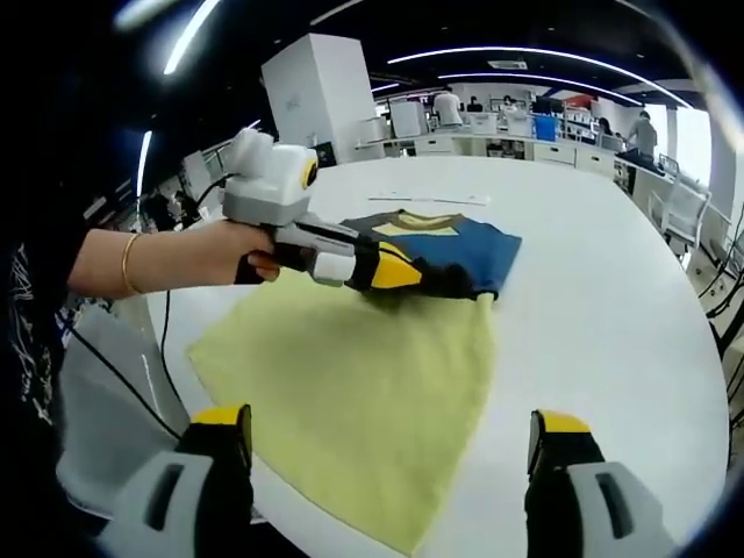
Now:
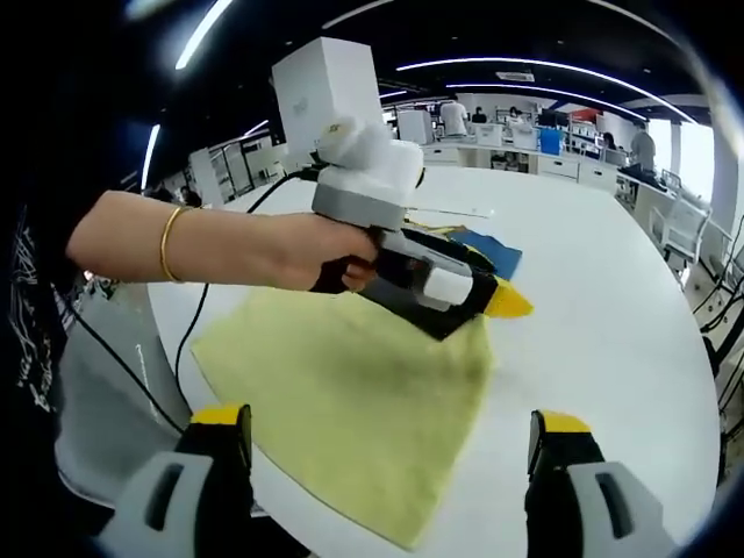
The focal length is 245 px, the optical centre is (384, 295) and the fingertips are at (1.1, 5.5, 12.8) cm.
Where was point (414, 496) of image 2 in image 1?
[414, 498]
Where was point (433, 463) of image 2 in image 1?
[433, 464]
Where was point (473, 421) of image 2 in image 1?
[475, 419]
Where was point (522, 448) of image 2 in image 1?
[523, 446]
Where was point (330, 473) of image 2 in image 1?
[327, 477]
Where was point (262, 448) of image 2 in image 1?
[259, 454]
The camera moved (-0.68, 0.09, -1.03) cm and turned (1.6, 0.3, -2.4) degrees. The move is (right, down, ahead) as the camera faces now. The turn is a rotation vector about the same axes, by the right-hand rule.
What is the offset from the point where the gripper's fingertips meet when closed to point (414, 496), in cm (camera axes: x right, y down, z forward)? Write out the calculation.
Same point in image 1: (414, 498)
Lens distortion: too large to triangulate
Depth ≈ 12.5 cm
Right of the camera ≈ 2.0 cm
Down from the camera ≈ 13.8 cm
From the fingertips = (right, down, depth) - fingertips = (2.0, 13.8, 12.5) - (1.1, 5.5, 12.8) = (0.9, 8.3, -0.3) cm
Between the fingers? no
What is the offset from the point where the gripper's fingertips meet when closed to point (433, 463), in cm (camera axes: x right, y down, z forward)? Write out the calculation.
Same point in image 1: (433, 464)
Lens distortion: too large to triangulate
Depth ≈ 14.3 cm
Right of the camera ≈ 3.5 cm
Down from the camera ≈ 12.0 cm
From the fingertips = (right, down, depth) - fingertips = (3.5, 12.0, 14.3) - (1.1, 5.5, 12.8) = (2.4, 6.5, 1.5) cm
Between the fingers? no
